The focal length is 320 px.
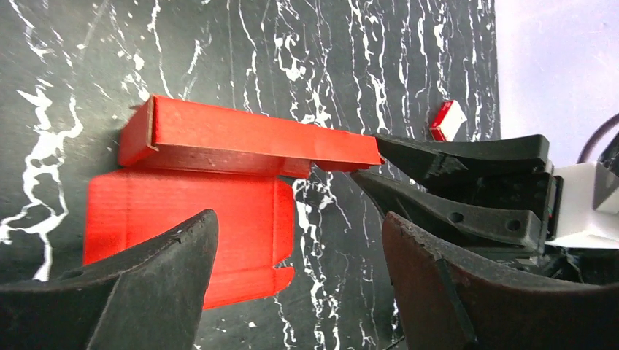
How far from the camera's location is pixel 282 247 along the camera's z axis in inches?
11.17

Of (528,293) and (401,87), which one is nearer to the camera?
(528,293)

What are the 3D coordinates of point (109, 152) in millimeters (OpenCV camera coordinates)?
(-124, -17, 199)

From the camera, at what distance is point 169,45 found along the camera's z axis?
0.224 meters

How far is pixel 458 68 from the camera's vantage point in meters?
0.516

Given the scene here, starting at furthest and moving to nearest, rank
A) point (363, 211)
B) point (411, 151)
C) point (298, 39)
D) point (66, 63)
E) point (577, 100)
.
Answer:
1. point (577, 100)
2. point (363, 211)
3. point (298, 39)
4. point (411, 151)
5. point (66, 63)

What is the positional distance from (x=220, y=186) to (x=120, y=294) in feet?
0.588

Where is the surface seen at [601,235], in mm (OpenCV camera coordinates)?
(171, 33, 179)

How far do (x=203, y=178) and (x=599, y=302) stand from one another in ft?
0.744

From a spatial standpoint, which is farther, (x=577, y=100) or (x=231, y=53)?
(x=577, y=100)

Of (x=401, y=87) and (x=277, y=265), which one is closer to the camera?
(x=277, y=265)

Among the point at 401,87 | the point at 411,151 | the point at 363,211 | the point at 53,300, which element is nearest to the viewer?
the point at 53,300

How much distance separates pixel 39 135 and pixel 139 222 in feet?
0.245

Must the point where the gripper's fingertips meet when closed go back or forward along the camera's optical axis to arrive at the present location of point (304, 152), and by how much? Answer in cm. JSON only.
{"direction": "forward", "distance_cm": 4.2}

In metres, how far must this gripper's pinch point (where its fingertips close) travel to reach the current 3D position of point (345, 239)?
0.200

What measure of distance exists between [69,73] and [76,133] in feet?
0.117

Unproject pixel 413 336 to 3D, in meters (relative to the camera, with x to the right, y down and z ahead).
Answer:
(0.037, 0.053, 0.105)

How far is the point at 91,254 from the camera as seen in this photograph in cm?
19.2

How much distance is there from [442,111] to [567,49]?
32.9 centimetres

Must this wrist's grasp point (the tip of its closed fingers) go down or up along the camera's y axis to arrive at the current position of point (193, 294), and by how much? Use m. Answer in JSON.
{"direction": "down", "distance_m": 0.025}

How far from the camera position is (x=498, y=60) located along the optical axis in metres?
0.636

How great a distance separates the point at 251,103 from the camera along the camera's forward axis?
267mm

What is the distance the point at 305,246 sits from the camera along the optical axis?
0.302 metres

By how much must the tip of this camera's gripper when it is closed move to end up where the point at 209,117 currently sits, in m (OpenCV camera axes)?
(-0.045, -0.048, 0.008)

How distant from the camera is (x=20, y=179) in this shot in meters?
0.172

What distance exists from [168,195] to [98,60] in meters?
0.096

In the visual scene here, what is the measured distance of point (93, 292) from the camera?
0.198 feet
